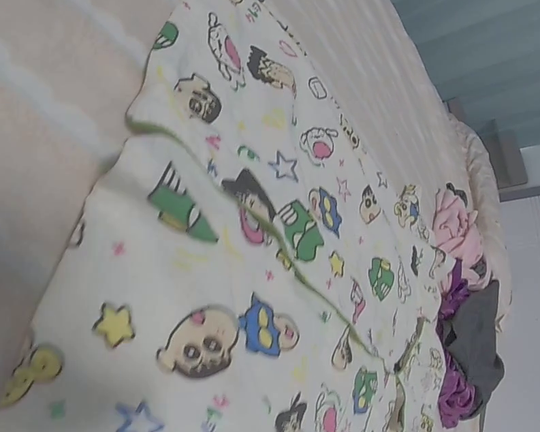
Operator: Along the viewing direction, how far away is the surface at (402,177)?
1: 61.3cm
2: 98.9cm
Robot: 1
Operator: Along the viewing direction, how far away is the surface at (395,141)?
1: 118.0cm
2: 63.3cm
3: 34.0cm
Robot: 2
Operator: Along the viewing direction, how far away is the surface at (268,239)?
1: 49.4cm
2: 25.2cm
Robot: 2
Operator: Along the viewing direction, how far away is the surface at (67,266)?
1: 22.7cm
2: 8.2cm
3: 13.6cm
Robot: 3
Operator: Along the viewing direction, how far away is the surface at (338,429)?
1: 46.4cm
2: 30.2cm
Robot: 2
